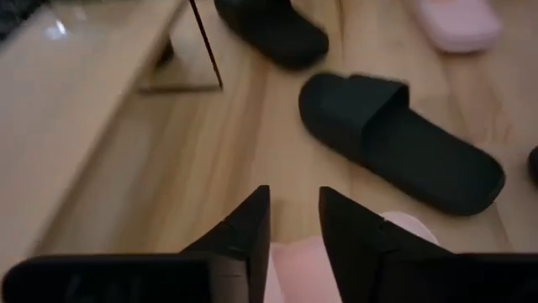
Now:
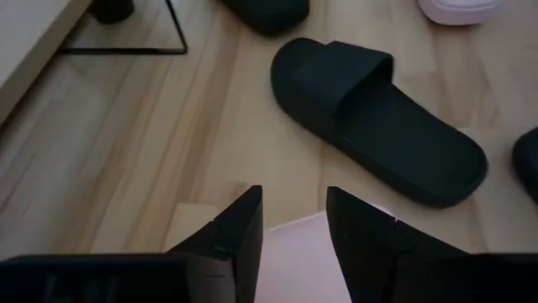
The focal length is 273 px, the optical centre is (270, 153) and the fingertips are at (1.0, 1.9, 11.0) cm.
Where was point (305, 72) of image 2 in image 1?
[330, 103]
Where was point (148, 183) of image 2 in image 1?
[197, 201]
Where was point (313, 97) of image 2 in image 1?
[340, 123]
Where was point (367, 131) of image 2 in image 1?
[391, 151]
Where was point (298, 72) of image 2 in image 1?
[324, 103]
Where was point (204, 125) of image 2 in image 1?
[242, 151]
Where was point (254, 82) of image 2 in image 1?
[283, 111]
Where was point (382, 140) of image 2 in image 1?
[404, 158]
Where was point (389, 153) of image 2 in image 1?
[412, 169]
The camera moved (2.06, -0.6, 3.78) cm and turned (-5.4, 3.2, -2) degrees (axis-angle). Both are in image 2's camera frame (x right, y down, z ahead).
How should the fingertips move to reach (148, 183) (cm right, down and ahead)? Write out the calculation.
Match in image 1: (197, 201)
Lens distortion: small
Without the rotation = (197, 201) rotated by (5.4, -3.2, 2) degrees = (180, 173)
Parallax in x = 180 - 148 = 32 px
Pixels from centre = 180 - 270 = -90 px
Depth = (focal length * move right - pixels from centre * move ahead) / parallax = (273 * 2.06 - (-90) * 3.78) / 32 = (562.38 - (-340.2)) / 32 = 902.58 / 32 = 28.2 cm
Right of the camera = (x - centre x) * depth / focal length = (148 - 270) * 28.2 / 273 = -12.6 cm
Down from the camera = (y - centre y) * depth / focal length = (183 - 153) * 28.2 / 273 = 3.1 cm
From the fingertips = (right, down, depth) - fingertips = (-12.6, 3.1, 28.2) - (1.0, 1.9, 11.0) = (-13.6, 1.2, 17.2) cm
Is that point where the fingertips would close? no
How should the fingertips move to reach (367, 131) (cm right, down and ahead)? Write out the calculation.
Match in image 1: (391, 151)
Lens distortion: small
Without the rotation = (391, 151) rotated by (5.4, -3.2, 2) degrees = (374, 129)
Parallax in x = 374 - 367 = 7 px, too small to triangulate
Estimated depth: about 25.8 cm
Right of the camera = (x - centre x) * depth / focal length = (367 - 270) * 25.8 / 273 = 9.2 cm
Down from the camera = (y - centre y) * depth / focal length = (131 - 153) * 25.8 / 273 = -2.1 cm
From the fingertips = (right, down, depth) - fingertips = (9.2, -2.1, 25.8) - (1.0, 1.9, 11.0) = (8.2, -4.0, 14.8) cm
Is that point where the fingertips would close? no
